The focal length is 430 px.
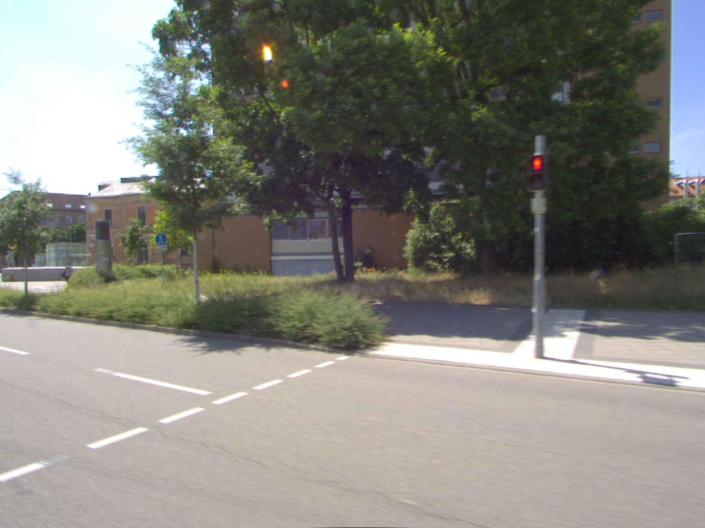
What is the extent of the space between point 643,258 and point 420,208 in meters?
12.6

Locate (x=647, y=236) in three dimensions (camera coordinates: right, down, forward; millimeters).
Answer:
(14176, -1245, 20619)

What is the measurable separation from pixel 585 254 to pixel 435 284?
7.33 m

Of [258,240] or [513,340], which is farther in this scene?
[258,240]

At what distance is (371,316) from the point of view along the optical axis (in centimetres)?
955

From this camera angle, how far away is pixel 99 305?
13200 mm

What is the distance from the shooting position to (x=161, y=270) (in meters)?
36.3

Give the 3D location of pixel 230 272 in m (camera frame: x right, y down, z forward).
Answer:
(-7.49, 0.51, 26.60)

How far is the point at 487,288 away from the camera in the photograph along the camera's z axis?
15.0 m

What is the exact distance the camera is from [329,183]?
17.2 metres

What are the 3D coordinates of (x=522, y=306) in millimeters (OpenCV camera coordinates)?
(5028, 1215, 12696)

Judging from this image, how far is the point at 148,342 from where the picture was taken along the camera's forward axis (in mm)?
9456

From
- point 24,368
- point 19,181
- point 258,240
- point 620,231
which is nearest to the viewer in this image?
point 24,368

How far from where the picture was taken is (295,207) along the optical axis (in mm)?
19074

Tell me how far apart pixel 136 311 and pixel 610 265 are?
20.6 m

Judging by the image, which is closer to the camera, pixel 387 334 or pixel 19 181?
pixel 387 334

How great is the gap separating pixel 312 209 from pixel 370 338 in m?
13.9

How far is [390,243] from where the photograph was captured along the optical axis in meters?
29.5

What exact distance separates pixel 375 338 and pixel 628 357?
4243 mm

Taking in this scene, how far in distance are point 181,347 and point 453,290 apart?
32.3 feet

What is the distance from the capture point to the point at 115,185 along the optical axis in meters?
65.8

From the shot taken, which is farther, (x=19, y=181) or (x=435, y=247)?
(x=435, y=247)

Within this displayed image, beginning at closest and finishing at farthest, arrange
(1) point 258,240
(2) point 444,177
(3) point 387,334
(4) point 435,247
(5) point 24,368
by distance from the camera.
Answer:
(5) point 24,368 < (3) point 387,334 < (2) point 444,177 < (4) point 435,247 < (1) point 258,240
